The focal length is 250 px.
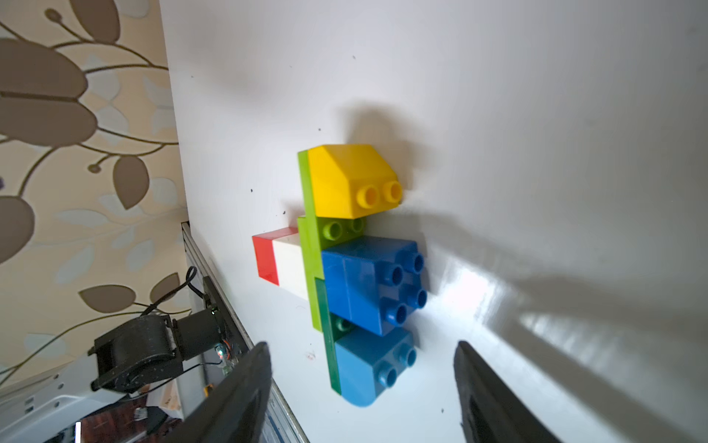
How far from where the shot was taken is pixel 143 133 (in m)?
0.525

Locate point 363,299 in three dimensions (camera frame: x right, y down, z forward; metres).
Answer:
(0.003, 0.032, 0.105)

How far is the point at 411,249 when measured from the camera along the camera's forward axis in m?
0.110

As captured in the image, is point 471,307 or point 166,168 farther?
point 166,168

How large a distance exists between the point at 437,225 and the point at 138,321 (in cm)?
49.6

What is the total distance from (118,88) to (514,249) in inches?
27.13

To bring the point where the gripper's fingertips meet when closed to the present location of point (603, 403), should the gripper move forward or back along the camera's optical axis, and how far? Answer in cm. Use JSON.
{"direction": "back", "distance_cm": 1.7}

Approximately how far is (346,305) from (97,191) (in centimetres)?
66.7

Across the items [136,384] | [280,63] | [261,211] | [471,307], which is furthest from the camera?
[136,384]

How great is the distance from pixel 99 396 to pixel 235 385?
44.4cm

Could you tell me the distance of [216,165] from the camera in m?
0.276

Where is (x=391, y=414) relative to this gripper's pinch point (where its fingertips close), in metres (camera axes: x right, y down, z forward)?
(0.016, 0.058, 0.054)

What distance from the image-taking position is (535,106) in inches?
2.86

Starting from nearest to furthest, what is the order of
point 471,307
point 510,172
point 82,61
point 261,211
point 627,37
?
point 627,37 < point 510,172 < point 471,307 < point 261,211 < point 82,61

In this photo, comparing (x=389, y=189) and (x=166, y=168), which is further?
(x=166, y=168)

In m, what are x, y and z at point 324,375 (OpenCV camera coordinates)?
(-0.025, 0.116, 0.197)

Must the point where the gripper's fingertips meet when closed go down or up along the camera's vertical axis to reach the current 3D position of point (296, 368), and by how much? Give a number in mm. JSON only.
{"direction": "down", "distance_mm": 79}

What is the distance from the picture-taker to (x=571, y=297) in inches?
3.04

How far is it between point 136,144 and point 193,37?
40.4 cm

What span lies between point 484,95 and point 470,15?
0.078 ft

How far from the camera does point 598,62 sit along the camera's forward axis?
0.205ft

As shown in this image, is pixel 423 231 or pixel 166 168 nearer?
pixel 423 231

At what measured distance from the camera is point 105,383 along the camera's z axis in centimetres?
33.5

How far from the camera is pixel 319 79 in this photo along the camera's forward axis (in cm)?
13.2

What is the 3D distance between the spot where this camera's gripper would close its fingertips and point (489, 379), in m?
0.041

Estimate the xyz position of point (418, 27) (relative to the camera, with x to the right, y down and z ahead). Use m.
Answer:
(0.023, -0.065, 0.091)

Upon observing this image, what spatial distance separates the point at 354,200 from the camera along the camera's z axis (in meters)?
0.097
